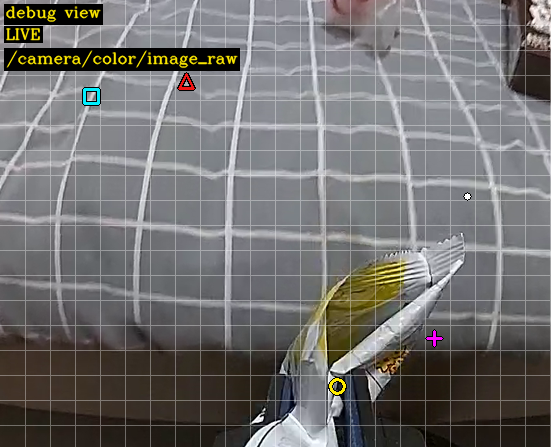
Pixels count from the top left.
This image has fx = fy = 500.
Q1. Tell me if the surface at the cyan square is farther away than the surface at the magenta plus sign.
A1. Yes.

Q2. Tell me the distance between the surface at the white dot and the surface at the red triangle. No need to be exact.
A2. That's roughly 8 inches.

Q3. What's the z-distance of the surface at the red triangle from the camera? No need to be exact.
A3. 13 inches or so.

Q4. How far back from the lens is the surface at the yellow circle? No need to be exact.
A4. The camera is 4 inches from the surface at the yellow circle.

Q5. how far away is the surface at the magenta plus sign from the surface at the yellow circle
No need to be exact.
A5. About 7 inches.

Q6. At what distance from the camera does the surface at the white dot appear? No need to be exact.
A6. 10 inches from the camera.

